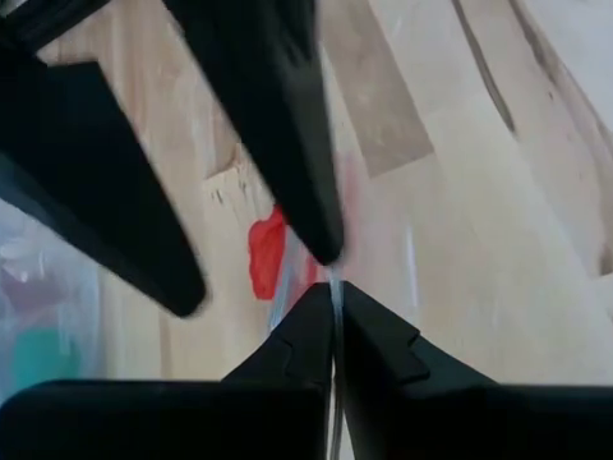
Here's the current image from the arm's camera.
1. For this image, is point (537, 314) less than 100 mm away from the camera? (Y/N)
N.
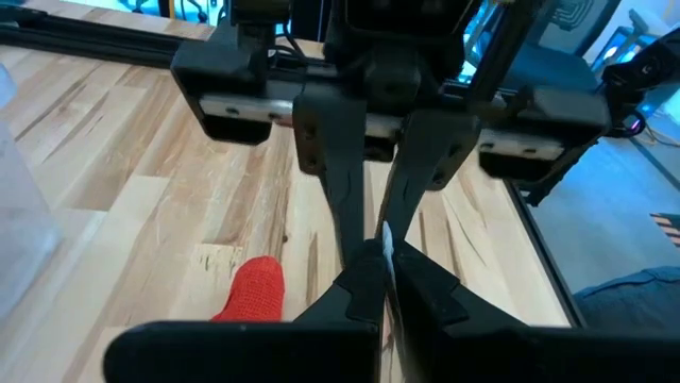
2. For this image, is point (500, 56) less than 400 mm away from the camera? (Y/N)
N.
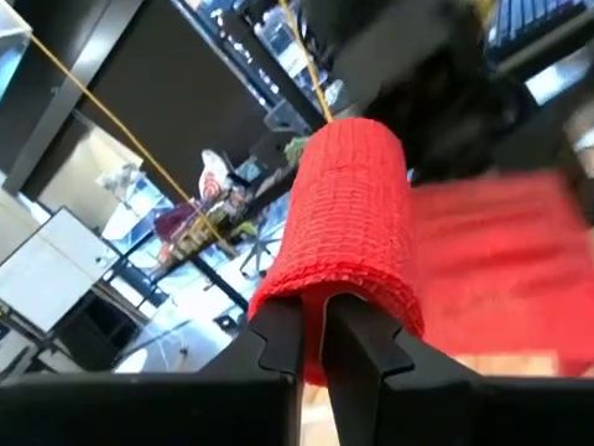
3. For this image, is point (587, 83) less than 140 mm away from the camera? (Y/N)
N.
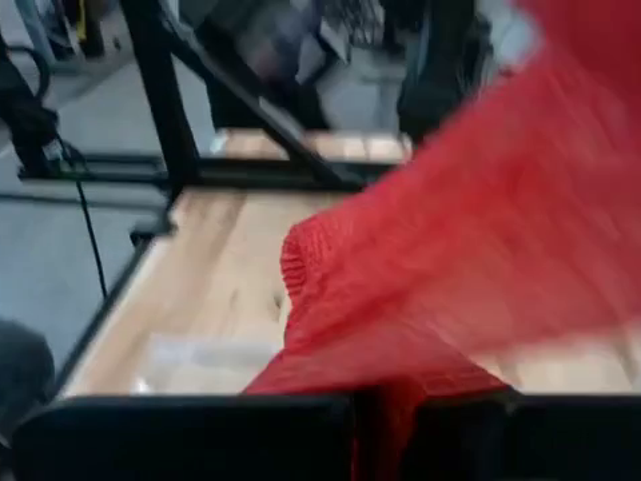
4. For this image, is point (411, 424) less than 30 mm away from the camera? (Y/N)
N.
